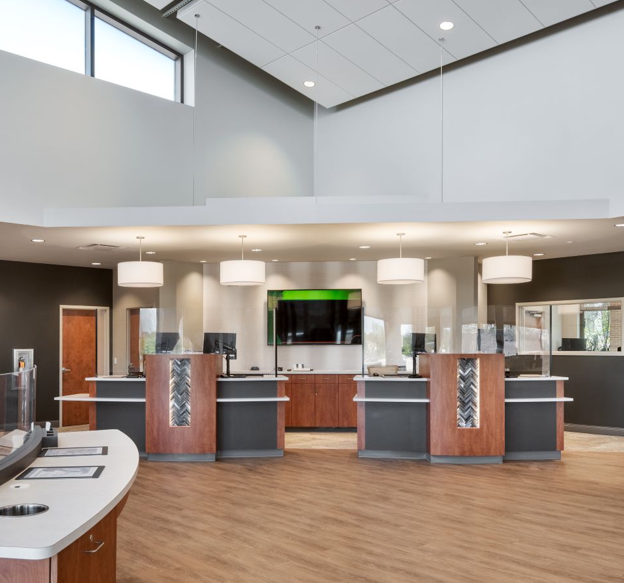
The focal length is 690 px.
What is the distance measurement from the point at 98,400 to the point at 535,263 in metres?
8.04

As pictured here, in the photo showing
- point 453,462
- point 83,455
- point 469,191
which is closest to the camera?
point 83,455

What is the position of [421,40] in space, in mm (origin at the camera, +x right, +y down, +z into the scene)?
(1422, -3449, 10022)

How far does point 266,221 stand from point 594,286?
20.7 feet

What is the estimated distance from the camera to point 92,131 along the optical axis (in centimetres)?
911

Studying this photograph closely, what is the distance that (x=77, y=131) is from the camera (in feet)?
29.2

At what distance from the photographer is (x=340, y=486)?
23.0ft

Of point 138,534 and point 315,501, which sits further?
point 315,501

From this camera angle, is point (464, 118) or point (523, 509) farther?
point (464, 118)

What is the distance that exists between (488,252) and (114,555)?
1016 centimetres

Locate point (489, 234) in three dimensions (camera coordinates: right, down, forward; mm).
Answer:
(2247, -750, 9730)

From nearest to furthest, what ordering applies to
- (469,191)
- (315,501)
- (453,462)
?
(315,501), (453,462), (469,191)

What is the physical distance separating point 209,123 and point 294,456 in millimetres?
5408

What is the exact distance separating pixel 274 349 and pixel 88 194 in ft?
14.1

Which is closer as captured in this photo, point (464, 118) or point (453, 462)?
point (453, 462)

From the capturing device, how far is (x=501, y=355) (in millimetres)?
8813

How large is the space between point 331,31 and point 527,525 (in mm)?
6947

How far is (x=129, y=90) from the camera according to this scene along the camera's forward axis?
971 centimetres

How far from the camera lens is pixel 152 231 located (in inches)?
340

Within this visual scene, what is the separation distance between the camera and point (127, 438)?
3335mm

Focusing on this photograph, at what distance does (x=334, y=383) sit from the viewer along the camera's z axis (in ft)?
37.3

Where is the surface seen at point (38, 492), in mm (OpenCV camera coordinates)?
(-971, 712, 2314)

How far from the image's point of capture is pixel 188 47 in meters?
10.8
